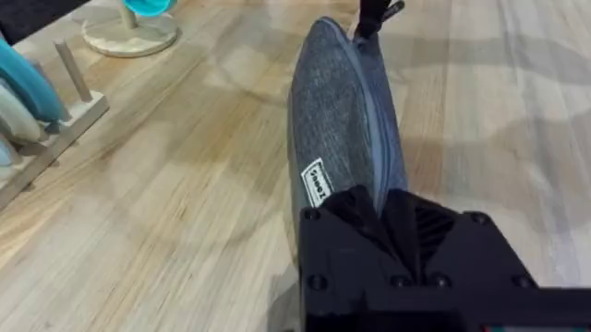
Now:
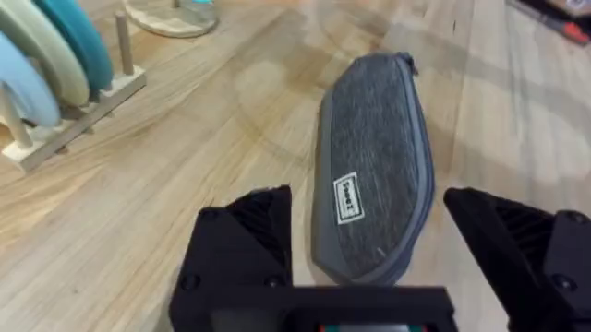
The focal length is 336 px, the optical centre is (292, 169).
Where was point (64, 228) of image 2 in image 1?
[34, 263]
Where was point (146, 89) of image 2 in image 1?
[111, 112]
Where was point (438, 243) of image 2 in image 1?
hidden
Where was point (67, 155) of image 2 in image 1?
[34, 191]
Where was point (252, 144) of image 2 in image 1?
[223, 146]
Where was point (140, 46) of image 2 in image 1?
[103, 71]
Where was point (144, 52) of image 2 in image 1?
[107, 76]
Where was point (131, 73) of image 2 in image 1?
[90, 99]
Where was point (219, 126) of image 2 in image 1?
[187, 135]
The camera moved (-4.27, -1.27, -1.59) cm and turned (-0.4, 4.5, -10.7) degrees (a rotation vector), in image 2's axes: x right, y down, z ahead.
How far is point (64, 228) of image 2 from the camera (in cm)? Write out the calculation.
Same point in image 1: (34, 263)
Lens distortion: small
With the camera's turn undone = (34, 263) rotated by (0.4, -4.5, 10.7) degrees = (-24, 211)
Shift in x = -24 - 64 = -88 px
Pixels from centre = -24 - 292 = -316 px
Depth = (focal length * move right - pixels from centre * move ahead) / shift = (336 * (-4.27) - (-316) * (-1.59)) / (-88) = (-1434.72 - 502.44) / (-88) = -1937.16 / (-88) = 22.0 cm
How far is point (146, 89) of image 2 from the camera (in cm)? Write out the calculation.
Same point in image 1: (111, 112)
Lens distortion: small
With the camera's turn undone = (111, 112) rotated by (0.4, -4.5, 10.7) degrees = (90, 70)
Shift in x = 90 - 146 = -56 px
Pixels from centre = 90 - 292 = -202 px
Depth = (focal length * move right - pixels from centre * move ahead) / shift = (336 * (-4.27) - (-202) * (-1.59)) / (-56) = (-1434.72 - 321.18) / (-56) = -1755.9 / (-56) = 31.4 cm
